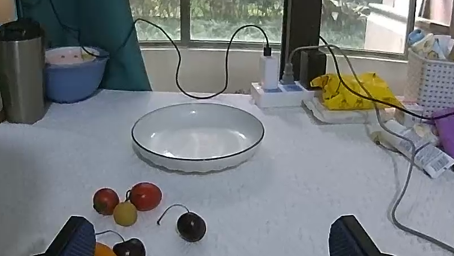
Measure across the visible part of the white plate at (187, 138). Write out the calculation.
Real span ~ 17.4 cm
Opposite edges: (132, 137), (262, 137)
Apparent span = 262 - 132 = 130 px
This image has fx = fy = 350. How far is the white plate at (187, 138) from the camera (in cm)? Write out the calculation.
Depth = focal length * real span / apparent span = 350 * 17.4 / 130 = 46.8 cm
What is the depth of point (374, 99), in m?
0.495
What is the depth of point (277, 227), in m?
0.328
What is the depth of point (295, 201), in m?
0.366
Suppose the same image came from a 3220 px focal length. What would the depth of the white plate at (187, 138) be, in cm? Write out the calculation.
Depth = focal length * real span / apparent span = 3220 * 17.4 / 130 = 431.0 cm
